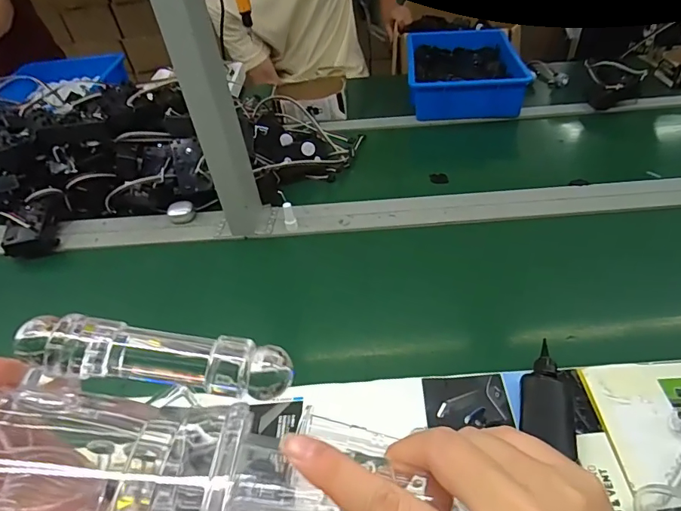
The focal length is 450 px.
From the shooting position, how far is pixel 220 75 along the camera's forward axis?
25.82 inches

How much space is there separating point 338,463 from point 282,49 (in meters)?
1.494

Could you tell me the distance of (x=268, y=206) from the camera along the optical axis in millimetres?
833

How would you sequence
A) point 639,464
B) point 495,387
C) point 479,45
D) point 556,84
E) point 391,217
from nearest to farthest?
point 639,464 < point 495,387 < point 391,217 < point 556,84 < point 479,45

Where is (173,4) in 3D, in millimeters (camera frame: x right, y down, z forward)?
(-196, -299, 555)

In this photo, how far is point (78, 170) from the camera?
33.97 inches

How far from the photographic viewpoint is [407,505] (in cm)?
14.6

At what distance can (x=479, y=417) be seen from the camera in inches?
18.86

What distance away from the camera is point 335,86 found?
1.101 m

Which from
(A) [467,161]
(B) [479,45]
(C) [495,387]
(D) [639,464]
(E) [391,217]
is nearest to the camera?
(D) [639,464]

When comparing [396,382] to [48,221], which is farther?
[48,221]

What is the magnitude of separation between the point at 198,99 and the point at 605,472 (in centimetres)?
65.1

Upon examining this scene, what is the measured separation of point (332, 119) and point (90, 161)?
515 mm

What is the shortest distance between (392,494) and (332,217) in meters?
0.659

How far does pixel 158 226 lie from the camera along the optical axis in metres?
0.838

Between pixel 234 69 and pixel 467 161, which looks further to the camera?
pixel 234 69

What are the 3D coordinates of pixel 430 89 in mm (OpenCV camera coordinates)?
(207, -379, 1006)

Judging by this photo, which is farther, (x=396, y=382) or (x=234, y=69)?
(x=234, y=69)

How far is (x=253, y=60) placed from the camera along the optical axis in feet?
4.685

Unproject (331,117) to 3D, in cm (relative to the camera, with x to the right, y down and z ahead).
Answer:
(-1.8, -33.2, 108.3)

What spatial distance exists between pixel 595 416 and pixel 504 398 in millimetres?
97

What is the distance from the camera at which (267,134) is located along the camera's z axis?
3.013 feet

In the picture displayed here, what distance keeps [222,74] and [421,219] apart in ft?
1.259
